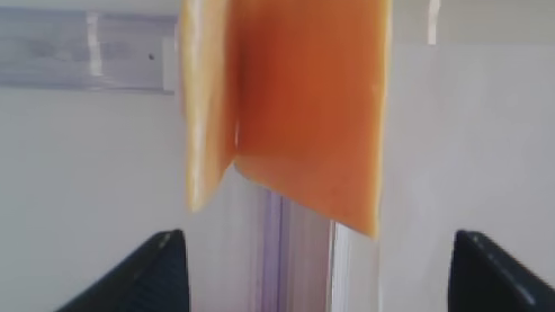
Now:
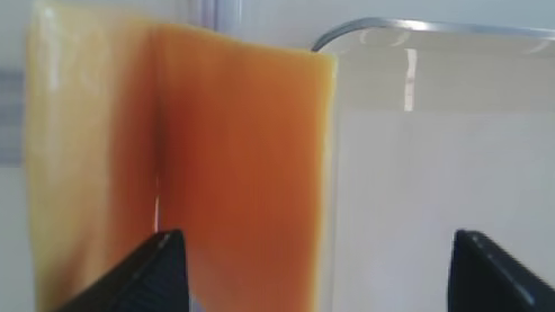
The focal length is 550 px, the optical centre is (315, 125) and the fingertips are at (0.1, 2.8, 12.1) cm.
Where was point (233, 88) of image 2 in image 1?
[310, 1]
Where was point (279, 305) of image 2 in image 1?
[348, 166]
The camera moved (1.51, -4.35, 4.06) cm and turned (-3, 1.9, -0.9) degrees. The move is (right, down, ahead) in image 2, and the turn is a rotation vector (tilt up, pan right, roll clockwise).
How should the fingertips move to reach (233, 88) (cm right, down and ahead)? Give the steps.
Same point in image 1: (310, 1)
Lens distortion: small
Without the rotation = (310, 1) rotated by (3, -1.9, 0.9) degrees = (294, -30)
Disparity in y = -30 - 88 = -118 px
Pixels from centre = -30 - 125 = -155 px
Depth = (focal length * move down - pixels from centre * move ahead) / disparity = (550 * (-4.35) - (-155) * 4.06) / (-118) = (-2392.5 - (-629.3)) / (-118) = -1763.2 / (-118) = 14.9 cm
Right of the camera = (x - centre x) * depth / focal length = (233 - 315) * 14.9 / 550 = -2.2 cm
Down from the camera = (y - centre y) * depth / focal length = (88 - 125) * 14.9 / 550 = -1.0 cm
From the fingertips = (right, down, depth) - fingertips = (-2.2, -1.0, 14.9) - (0.1, 2.8, 12.1) = (-2.3, -3.8, 2.8) cm
Between the fingers? no
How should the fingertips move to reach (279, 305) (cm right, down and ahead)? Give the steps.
Same point in image 1: (348, 166)
Lens distortion: small
Without the rotation = (348, 166) rotated by (3, -1.9, 0.9) degrees = (329, 137)
Disparity in y = 137 - 305 = -168 px
Pixels from centre = 137 - 125 = 12 px
Depth = (focal length * move down - pixels from centre * move ahead) / disparity = (550 * (-4.35) - 12 * 4.06) / (-168) = (-2392.5 - 48.72) / (-168) = -2441.22 / (-168) = 14.5 cm
Right of the camera = (x - centre x) * depth / focal length = (279 - 315) * 14.5 / 550 = -0.9 cm
Down from the camera = (y - centre y) * depth / focal length = (305 - 125) * 14.5 / 550 = 4.7 cm
From the fingertips = (right, down, depth) - fingertips = (-0.9, 4.7, 14.5) - (0.1, 2.8, 12.1) = (-1.0, 1.9, 2.4) cm
Between the fingers? no
